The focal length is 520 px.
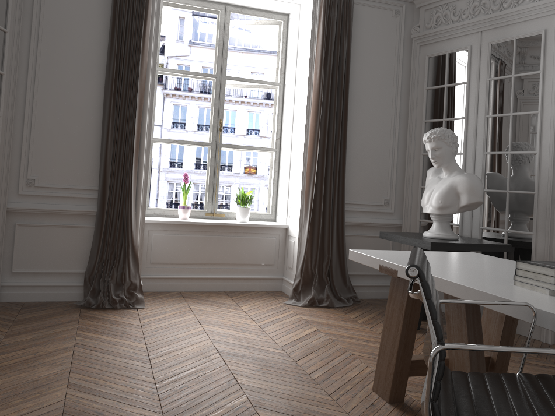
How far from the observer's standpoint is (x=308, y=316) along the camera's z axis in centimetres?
450

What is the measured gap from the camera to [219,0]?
5.31 m

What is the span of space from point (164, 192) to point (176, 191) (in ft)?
0.61

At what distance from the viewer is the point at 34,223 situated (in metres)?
4.34

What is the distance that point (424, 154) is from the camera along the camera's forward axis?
516cm

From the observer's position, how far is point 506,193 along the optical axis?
4.44 m

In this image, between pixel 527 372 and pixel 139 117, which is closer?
pixel 527 372

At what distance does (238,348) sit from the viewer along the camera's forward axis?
3515 millimetres

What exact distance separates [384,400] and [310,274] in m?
2.23

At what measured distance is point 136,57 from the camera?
4.42 meters

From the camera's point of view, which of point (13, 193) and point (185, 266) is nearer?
point (13, 193)

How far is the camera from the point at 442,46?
197 inches

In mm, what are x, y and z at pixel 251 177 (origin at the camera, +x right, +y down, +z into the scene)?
(-424, -499, 8506)

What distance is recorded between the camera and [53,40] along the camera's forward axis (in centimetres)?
428

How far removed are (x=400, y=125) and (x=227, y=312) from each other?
2643 millimetres

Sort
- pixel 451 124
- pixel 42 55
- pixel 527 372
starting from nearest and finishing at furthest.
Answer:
1. pixel 527 372
2. pixel 42 55
3. pixel 451 124

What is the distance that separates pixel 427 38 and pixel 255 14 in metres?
1.84

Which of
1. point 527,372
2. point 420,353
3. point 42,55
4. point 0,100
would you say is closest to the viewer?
point 527,372

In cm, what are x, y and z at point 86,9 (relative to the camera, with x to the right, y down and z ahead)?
(-166, -173, 434)

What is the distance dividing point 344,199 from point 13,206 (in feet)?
9.69

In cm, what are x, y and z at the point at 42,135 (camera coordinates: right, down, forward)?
(-199, -61, 431)

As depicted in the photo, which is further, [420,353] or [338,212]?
[338,212]

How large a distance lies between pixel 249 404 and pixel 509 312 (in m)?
1.38
